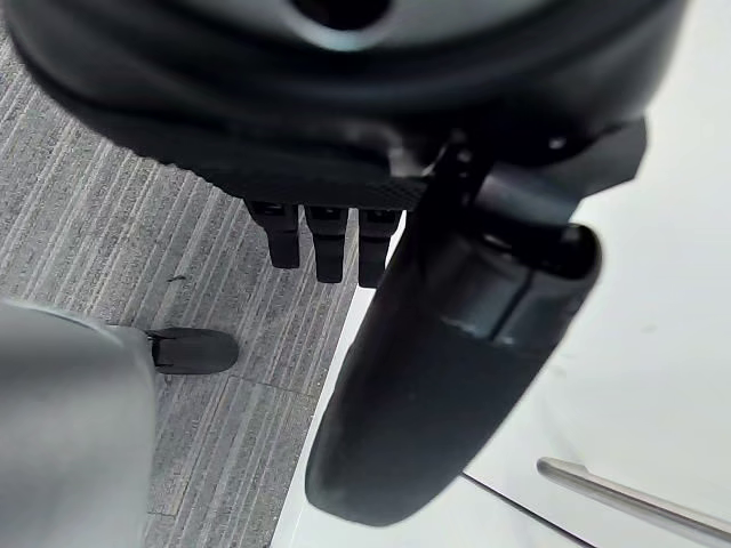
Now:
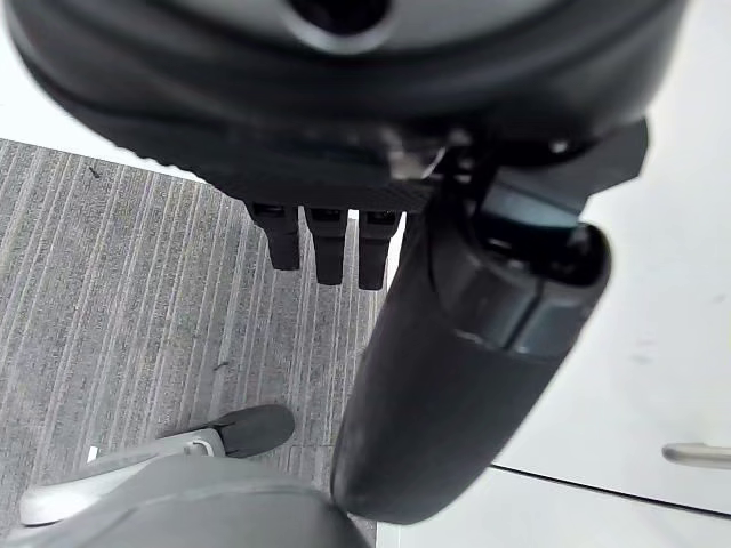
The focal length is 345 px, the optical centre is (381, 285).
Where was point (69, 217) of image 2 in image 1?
hidden
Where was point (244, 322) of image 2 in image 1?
[212, 242]
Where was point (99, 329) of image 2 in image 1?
[58, 207]
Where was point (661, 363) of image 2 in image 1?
[576, 380]
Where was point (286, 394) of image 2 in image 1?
[237, 324]
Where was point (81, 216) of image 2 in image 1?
hidden
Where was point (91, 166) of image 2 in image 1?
hidden
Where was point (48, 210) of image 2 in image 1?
hidden
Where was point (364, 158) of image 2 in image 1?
on the gripper
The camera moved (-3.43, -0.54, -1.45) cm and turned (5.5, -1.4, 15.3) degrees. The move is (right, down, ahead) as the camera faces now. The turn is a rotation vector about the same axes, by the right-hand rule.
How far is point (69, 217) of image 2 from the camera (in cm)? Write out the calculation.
Same point in image 1: hidden, so can't triangulate
Depth ≈ 55.0 cm
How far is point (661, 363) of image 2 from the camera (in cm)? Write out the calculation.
Same point in image 1: (576, 380)
Lens distortion: small
With the camera's turn undone = (576, 380) rotated by (-5.5, 1.4, -15.3) degrees = (616, 359)
Disparity in x = 616 - 661 = -45 px
Pixels from centre = 616 - 381 = 235 px
Depth = (focal length × move right - pixels from centre × move ahead) / disparity = (345 × (-3.43) - 235 × (-1.45)) / (-45) = (-1183.35 - (-340.75)) / (-45) = -842.6 / (-45) = 18.7 cm
